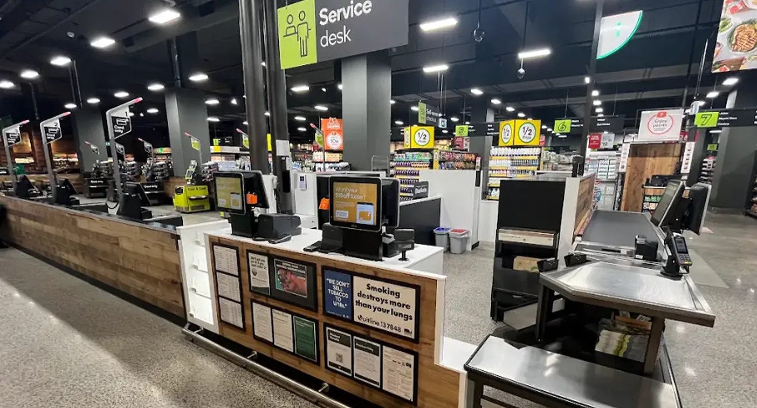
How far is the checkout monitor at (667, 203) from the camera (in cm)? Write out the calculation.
Edge pixels: (681, 180), (657, 226)
True size ≈ 37.8 cm
Apparent size = √((681 - 657)² + (226 - 180)²) = 52 px
Focal length ≈ 300 px
Distance = focal length · true size / apparent size = 300 · 37.8 / 52 = 218.1 cm
